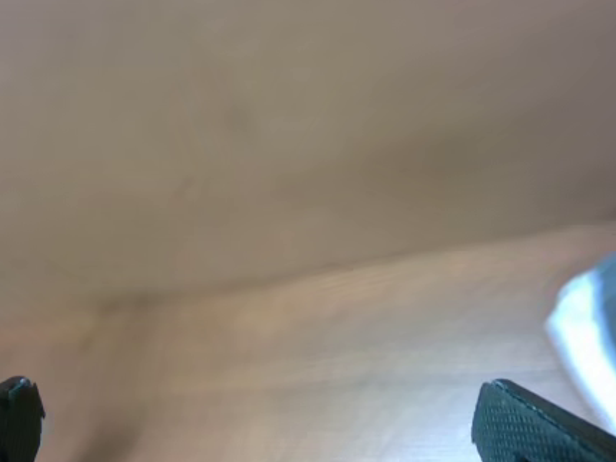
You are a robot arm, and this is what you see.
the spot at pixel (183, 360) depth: 67.3 cm.
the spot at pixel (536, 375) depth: 52.0 cm.
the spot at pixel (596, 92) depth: 40.1 cm.
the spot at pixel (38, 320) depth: 67.9 cm.
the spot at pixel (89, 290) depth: 61.1 cm.
